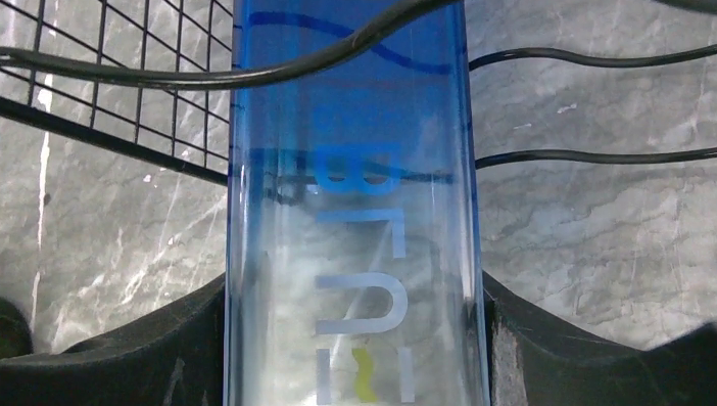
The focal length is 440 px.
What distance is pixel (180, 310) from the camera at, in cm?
about 10.0 centimetres
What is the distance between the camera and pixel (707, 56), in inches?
about 5.9 inches
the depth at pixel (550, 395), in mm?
about 70 millimetres
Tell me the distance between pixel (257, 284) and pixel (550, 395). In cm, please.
about 6.7 centimetres
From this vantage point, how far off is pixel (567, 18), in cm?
about 17.1 centimetres
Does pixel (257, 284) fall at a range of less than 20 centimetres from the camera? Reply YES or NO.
YES
